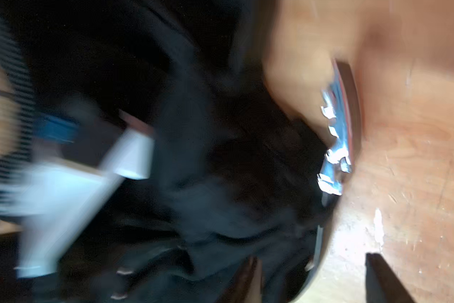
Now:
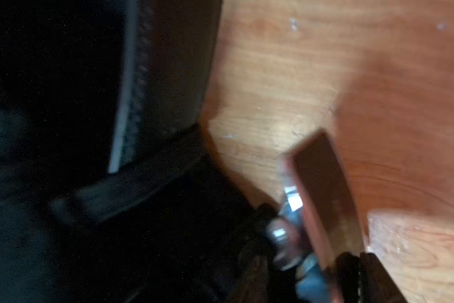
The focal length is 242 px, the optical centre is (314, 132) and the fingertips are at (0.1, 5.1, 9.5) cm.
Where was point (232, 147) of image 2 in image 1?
[279, 84]
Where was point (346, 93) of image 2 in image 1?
[353, 46]
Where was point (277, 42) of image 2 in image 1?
[306, 22]
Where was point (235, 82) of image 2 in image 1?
[282, 45]
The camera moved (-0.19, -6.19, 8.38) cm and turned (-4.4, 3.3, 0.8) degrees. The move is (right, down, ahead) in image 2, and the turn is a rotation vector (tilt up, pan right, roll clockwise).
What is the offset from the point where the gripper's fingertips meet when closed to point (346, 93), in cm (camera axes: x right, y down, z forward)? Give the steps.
Match in image 1: (353, 46)
Lens distortion: small, but non-square pixels can throw off triangulation
Depth ≈ 10.4 cm
Right of the camera = (x - centre x) × depth / focal length = (346 - 314) × 10.4 / 242 = 1.4 cm
Down from the camera = (y - centre y) × depth / focal length = (93 - 132) × 10.4 / 242 = -1.7 cm
From the fingertips = (right, down, depth) - fingertips = (1.4, -1.7, 10.4) - (0.1, 5.1, 9.5) = (1.3, -6.8, 0.9) cm
If I closed now, would that point be between the fingertips? no
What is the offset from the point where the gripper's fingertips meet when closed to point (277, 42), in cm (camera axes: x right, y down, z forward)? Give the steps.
Match in image 1: (306, 22)
Lens distortion: small, but non-square pixels can throw off triangulation
Depth ≈ 10.7 cm
Right of the camera ≈ -1.6 cm
Down from the camera ≈ -3.7 cm
From the fingertips = (right, down, depth) - fingertips = (-1.6, -3.7, 10.7) - (0.1, 5.1, 9.5) = (-1.7, -8.8, 1.2) cm
If I closed now, would that point be between the fingertips? no
